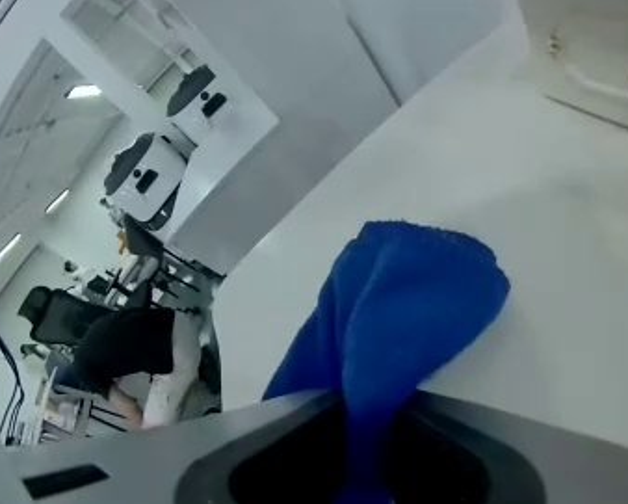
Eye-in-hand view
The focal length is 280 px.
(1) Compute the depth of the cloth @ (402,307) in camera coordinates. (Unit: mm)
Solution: 97 mm
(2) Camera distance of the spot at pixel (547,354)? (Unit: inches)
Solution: 3 in
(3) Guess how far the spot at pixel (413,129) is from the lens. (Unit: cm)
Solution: 22 cm
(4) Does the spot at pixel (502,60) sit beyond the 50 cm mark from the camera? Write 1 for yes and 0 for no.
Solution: 0
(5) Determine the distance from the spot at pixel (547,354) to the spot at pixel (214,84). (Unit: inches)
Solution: 79 in
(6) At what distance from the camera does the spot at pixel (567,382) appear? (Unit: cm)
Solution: 7 cm
